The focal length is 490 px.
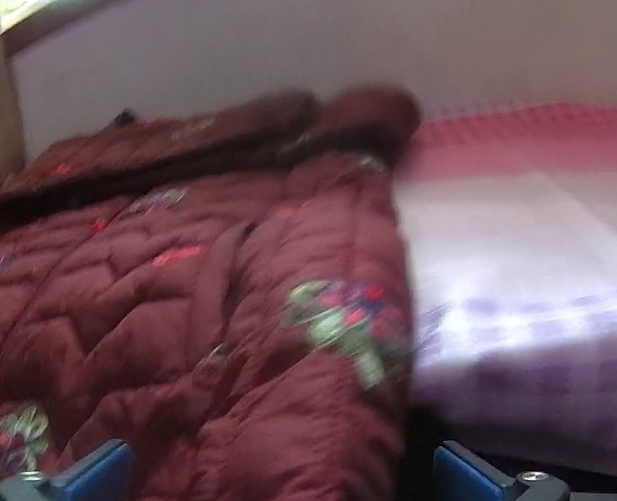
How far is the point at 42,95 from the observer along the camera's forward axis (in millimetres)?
991

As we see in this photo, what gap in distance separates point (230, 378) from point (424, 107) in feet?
2.381

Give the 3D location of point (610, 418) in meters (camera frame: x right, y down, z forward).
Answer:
(0.132, 0.066, 0.180)

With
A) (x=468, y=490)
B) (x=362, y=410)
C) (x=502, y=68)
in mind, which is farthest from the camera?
(x=502, y=68)

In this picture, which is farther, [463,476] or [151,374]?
[151,374]

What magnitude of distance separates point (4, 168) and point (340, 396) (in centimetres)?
109.6

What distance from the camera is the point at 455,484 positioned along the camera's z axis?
104 millimetres

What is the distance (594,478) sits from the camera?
0.625 feet

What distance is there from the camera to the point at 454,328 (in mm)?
221

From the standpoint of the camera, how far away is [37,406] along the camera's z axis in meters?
0.232

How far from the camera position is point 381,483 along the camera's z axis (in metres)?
0.149

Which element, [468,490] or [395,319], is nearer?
[468,490]

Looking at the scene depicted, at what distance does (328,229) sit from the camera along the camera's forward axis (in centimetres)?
29.0

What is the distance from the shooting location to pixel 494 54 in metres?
0.759

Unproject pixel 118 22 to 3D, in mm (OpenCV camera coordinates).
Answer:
(-368, -472, 889)

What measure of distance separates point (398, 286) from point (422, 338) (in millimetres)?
27

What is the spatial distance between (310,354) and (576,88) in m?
0.781

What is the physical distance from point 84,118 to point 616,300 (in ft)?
3.436

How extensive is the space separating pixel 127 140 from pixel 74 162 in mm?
74

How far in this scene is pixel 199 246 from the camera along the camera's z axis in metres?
0.312

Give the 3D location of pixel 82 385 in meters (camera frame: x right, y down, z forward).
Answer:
(-0.115, 0.066, 0.230)

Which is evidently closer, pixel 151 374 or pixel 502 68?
pixel 151 374

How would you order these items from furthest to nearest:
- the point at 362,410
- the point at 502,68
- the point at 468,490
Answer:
the point at 502,68
the point at 362,410
the point at 468,490
